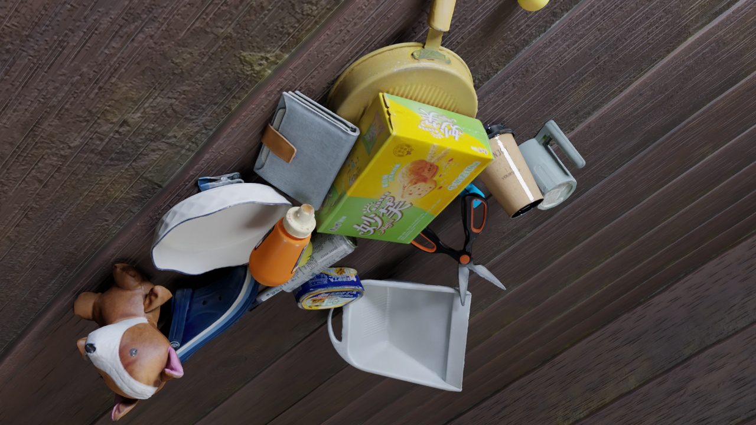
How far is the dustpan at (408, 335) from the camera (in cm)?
109.9
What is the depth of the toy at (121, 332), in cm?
73.8
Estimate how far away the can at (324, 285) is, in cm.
103.3
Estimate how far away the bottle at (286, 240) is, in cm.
72.8
